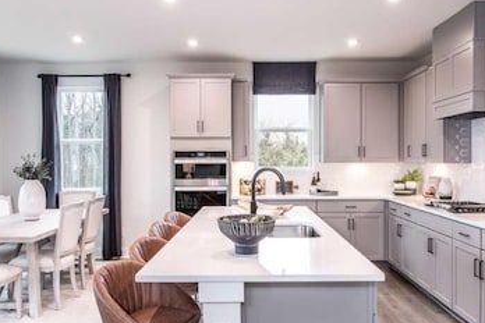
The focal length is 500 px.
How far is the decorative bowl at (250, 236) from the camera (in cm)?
247.5
